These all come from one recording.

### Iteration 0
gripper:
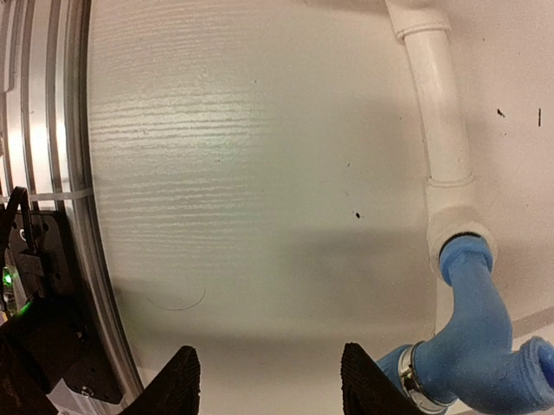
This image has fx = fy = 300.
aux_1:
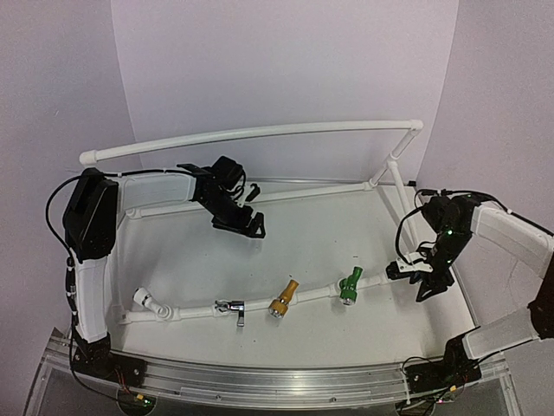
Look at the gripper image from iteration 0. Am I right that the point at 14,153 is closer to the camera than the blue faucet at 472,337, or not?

Nope.

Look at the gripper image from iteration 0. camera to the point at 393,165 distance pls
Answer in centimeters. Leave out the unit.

17.4


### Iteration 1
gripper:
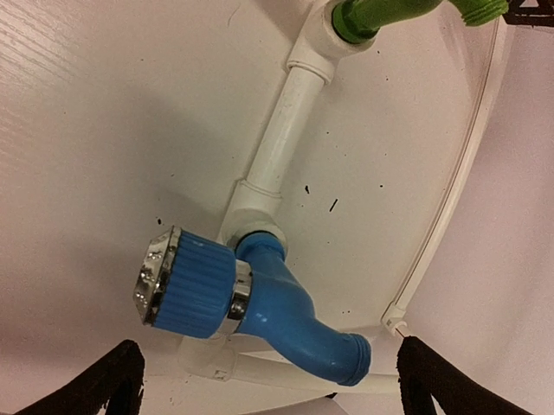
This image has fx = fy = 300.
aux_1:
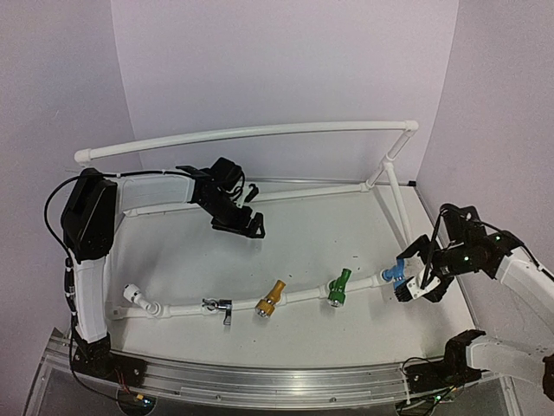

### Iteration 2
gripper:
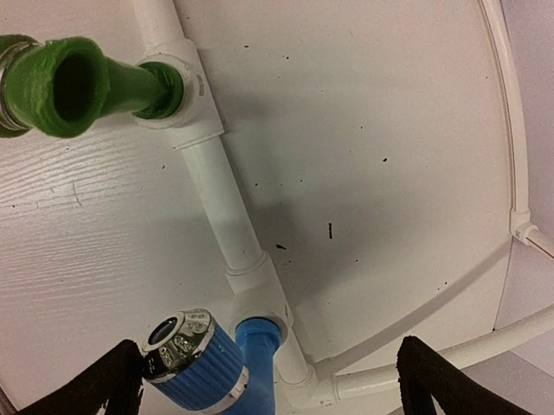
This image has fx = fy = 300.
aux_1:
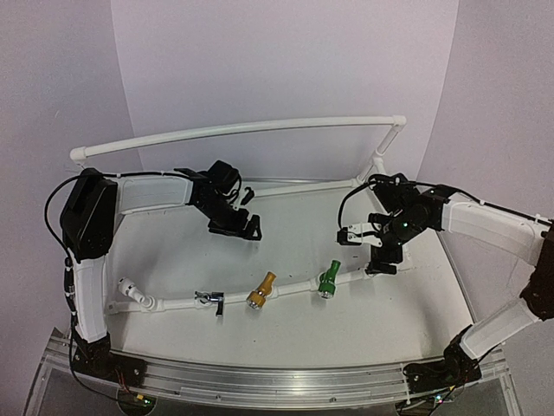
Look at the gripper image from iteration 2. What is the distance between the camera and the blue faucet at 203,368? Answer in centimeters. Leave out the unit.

9.0

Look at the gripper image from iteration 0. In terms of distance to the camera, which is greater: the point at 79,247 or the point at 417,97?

point at 79,247

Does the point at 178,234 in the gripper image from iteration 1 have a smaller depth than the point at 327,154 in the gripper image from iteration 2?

Yep.

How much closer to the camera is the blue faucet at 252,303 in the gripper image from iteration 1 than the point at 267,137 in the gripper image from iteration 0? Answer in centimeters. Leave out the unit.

7.5

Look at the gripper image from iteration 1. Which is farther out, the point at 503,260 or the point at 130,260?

point at 503,260

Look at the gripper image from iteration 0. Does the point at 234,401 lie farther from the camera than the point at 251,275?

Yep.

